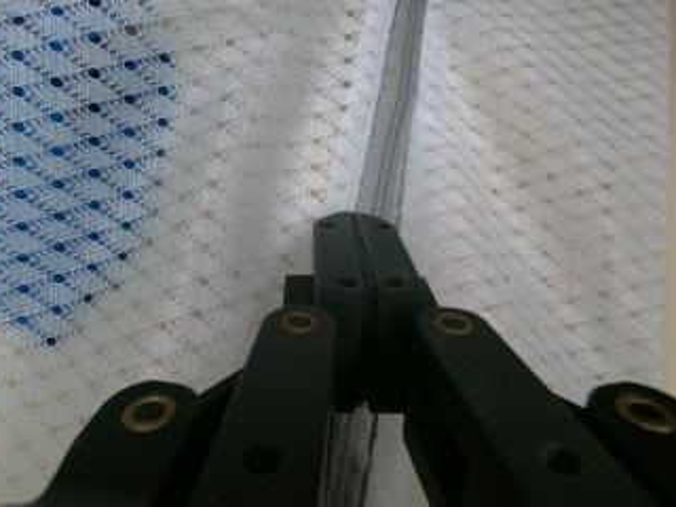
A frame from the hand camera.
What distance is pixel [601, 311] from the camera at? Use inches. 4.9 inches
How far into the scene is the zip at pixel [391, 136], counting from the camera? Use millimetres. 116 millimetres
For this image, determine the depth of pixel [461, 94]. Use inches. 5.2 inches
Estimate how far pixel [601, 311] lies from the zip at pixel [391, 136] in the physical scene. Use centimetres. 7.3 centimetres
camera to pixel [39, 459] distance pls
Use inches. 3.7 inches
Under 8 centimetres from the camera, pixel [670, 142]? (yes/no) no
